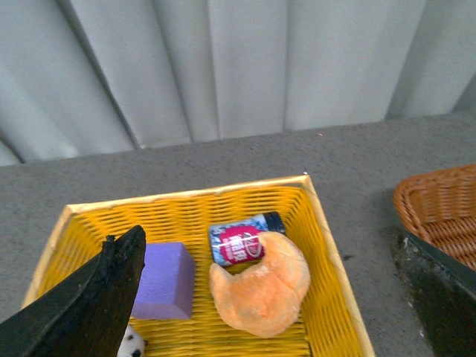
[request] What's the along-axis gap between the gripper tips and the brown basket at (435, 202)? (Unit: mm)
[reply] ~197 millimetres.
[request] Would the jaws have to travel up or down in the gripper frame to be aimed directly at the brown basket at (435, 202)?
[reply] Down.
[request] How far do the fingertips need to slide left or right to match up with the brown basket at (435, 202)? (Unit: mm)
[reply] 213 millimetres right.
